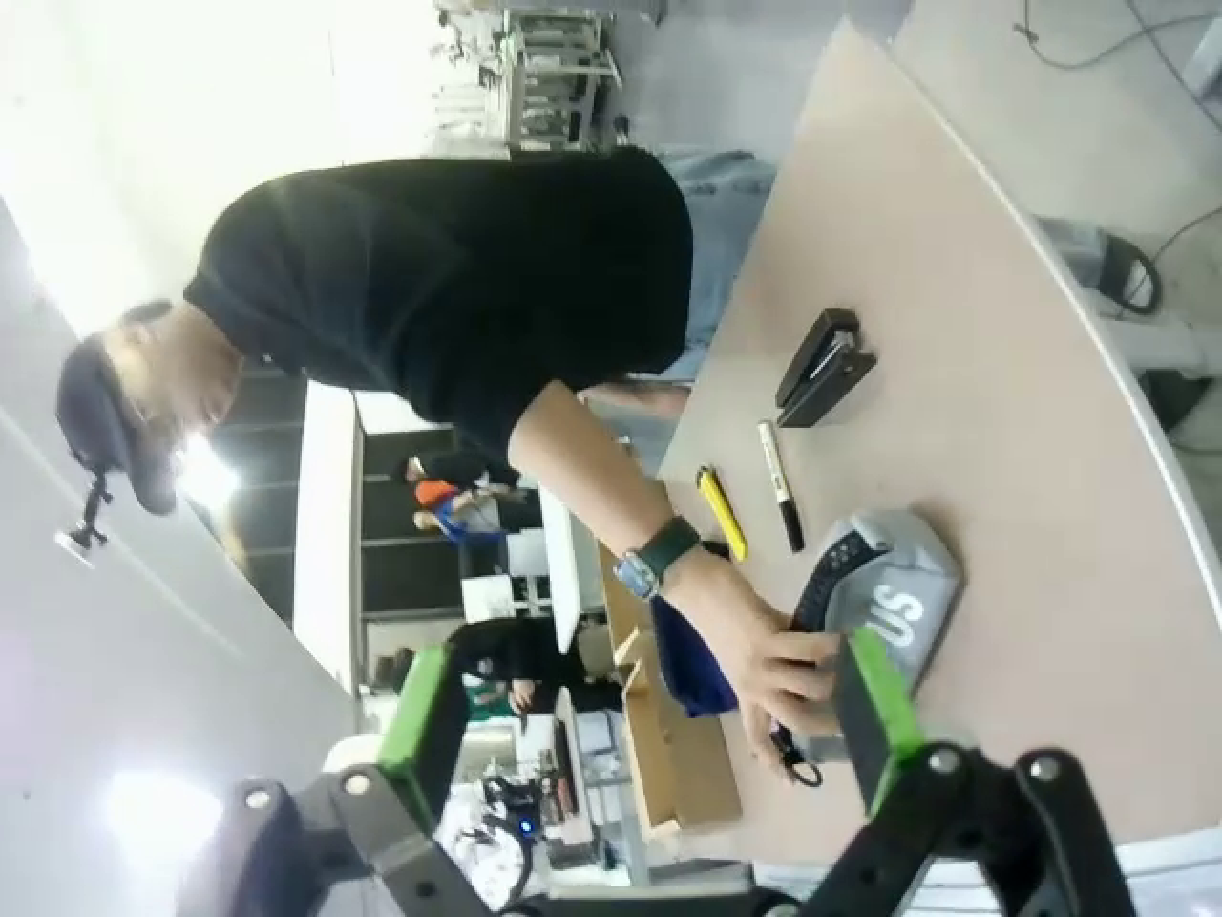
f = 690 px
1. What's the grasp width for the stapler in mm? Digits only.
52
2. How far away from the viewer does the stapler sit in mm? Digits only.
510
